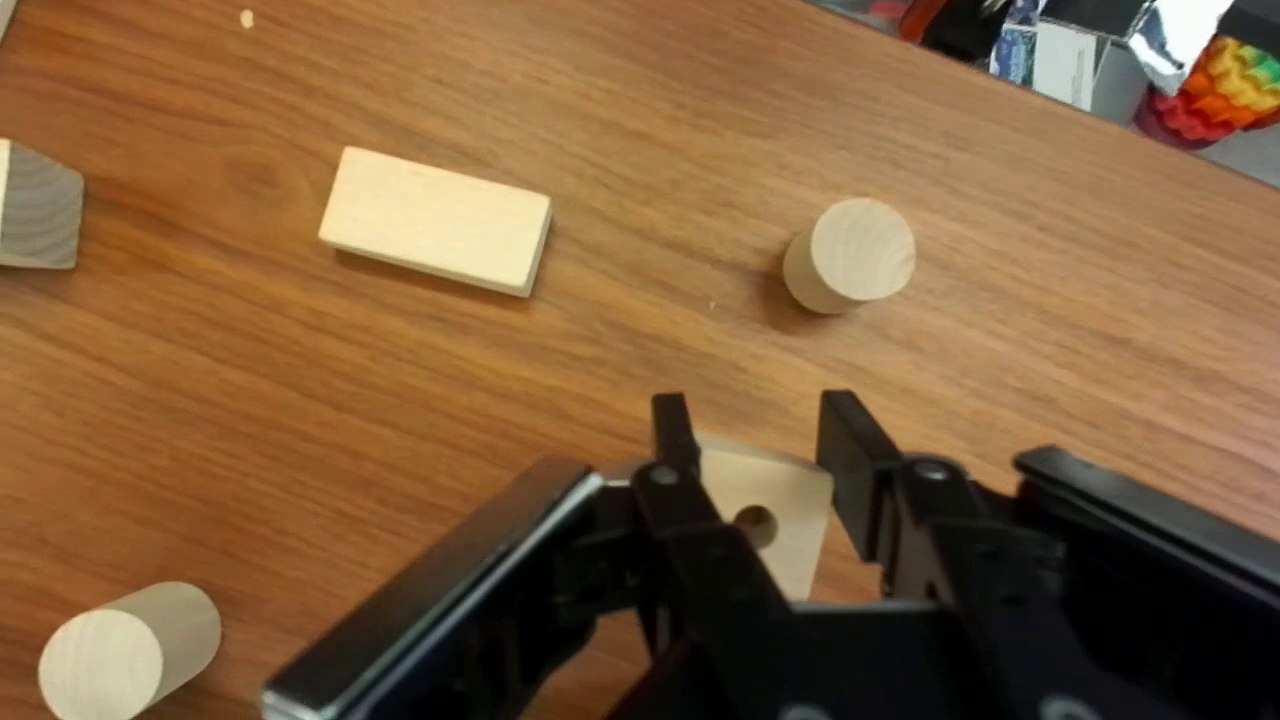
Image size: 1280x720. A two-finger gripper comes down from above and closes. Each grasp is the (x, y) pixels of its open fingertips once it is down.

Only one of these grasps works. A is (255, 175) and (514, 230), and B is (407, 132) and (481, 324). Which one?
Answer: B

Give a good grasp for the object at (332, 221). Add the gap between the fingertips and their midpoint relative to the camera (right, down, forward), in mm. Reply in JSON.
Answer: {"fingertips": [[422, 312], [467, 150]], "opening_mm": 51, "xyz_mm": [-59, -39, 219]}

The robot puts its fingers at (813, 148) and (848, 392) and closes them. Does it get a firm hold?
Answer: Yes

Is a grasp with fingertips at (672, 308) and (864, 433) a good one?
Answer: No

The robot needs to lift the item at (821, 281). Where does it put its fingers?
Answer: [[783, 203], [883, 338]]

